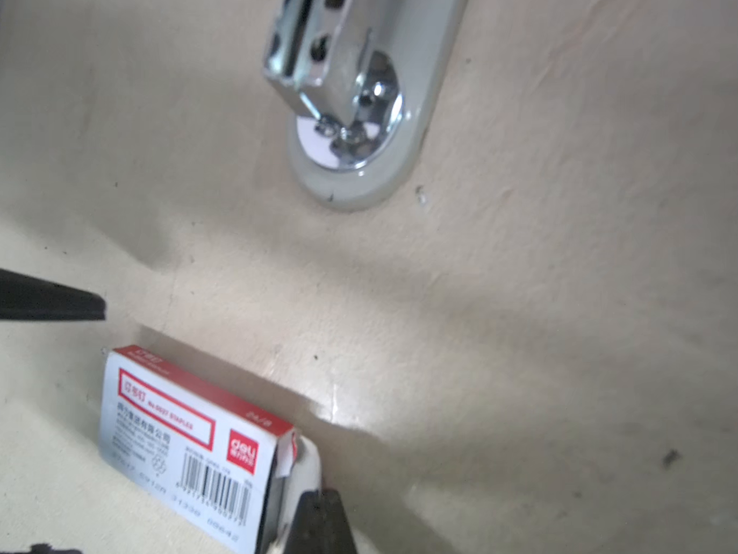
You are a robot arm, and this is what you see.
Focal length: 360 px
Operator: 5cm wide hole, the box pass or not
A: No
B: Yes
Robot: B: Yes
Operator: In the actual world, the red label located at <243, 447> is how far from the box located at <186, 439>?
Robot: 2.1cm
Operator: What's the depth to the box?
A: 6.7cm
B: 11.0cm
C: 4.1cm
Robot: B: 11.0cm
